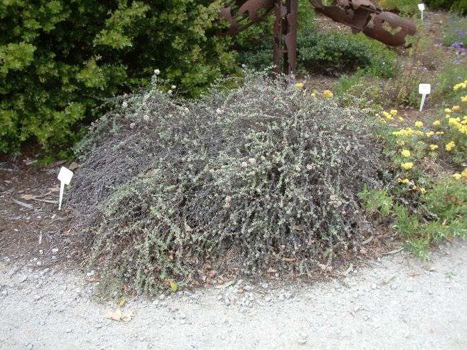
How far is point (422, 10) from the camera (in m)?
5.36
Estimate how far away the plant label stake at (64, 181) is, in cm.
328.3
